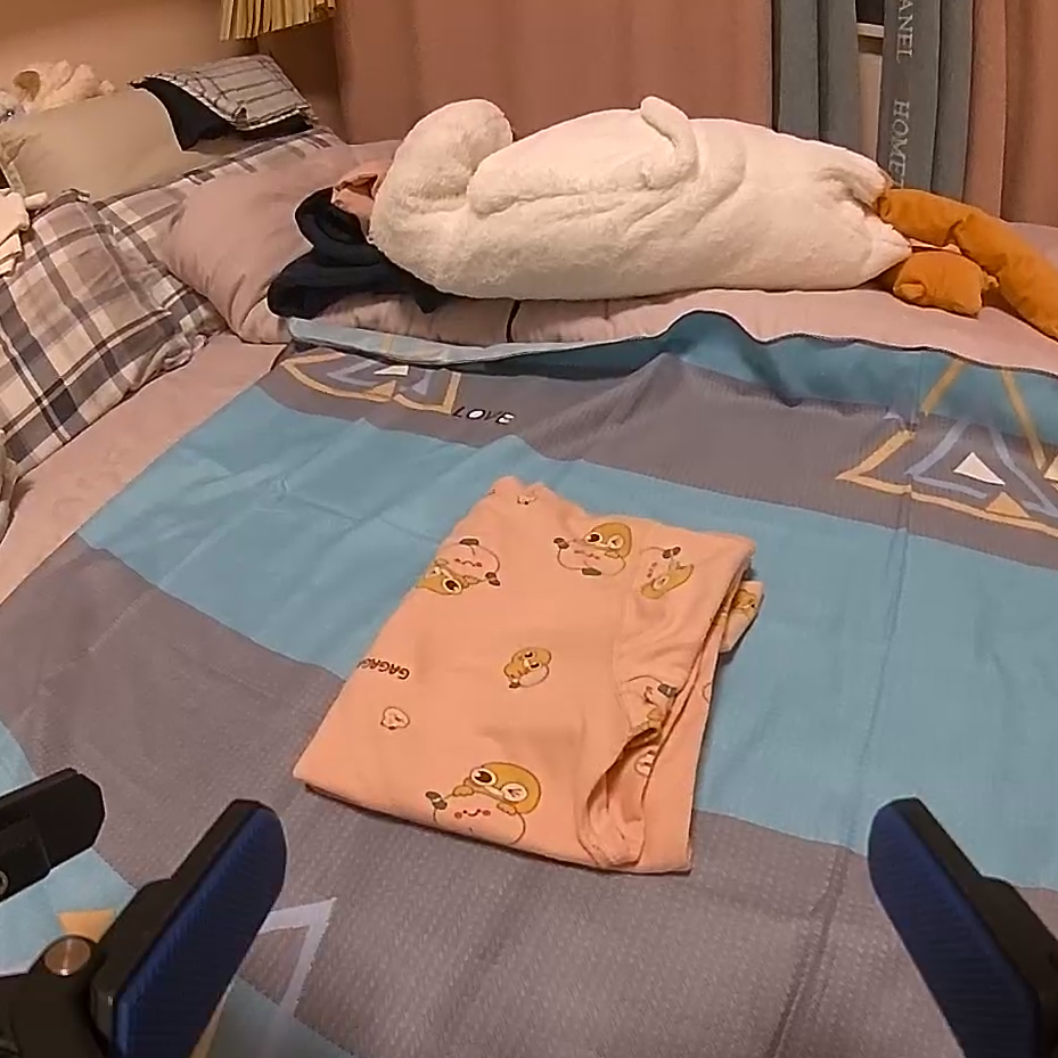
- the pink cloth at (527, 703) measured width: 16.9 cm
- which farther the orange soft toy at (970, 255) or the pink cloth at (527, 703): The orange soft toy
